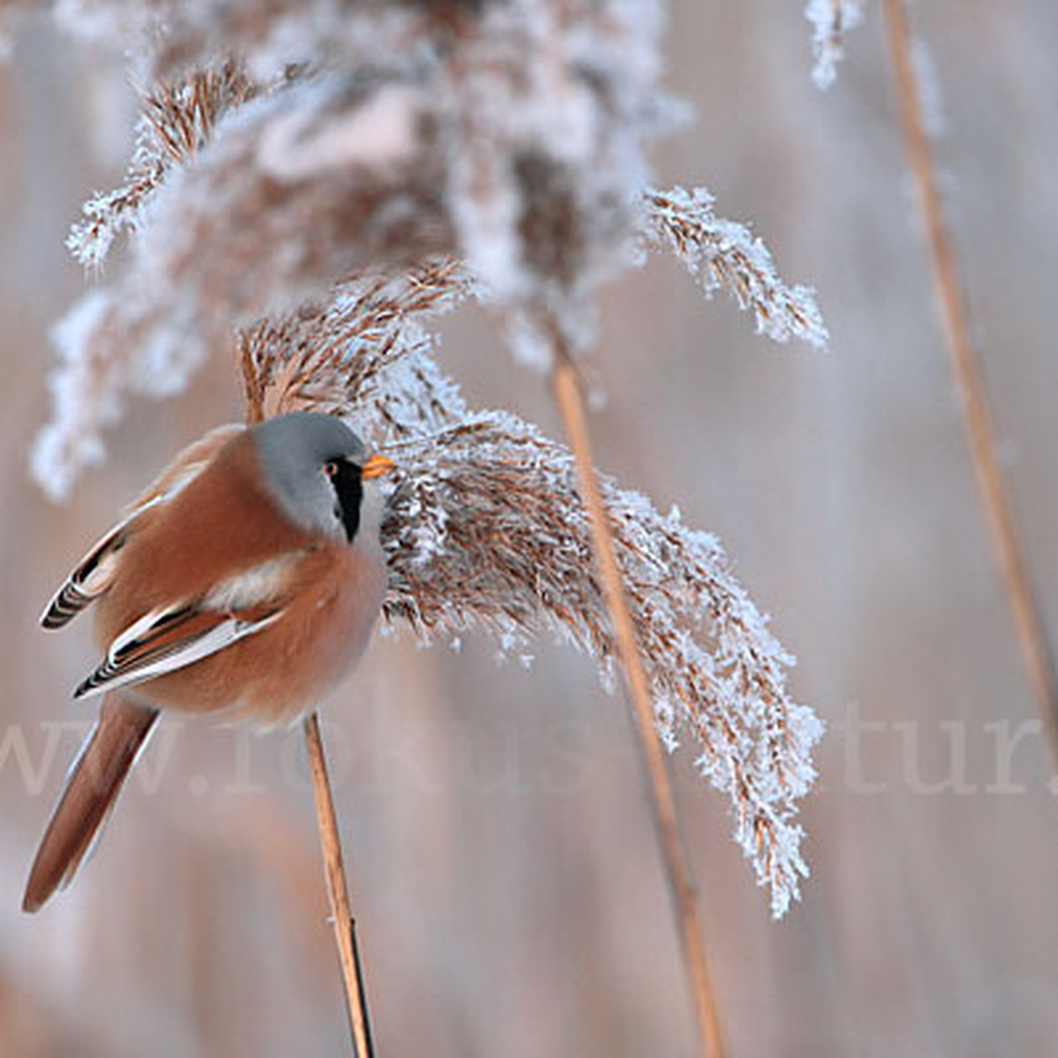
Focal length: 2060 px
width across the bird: 7.2 cm
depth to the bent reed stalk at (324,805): 48.8 cm
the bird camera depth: 55.4 cm
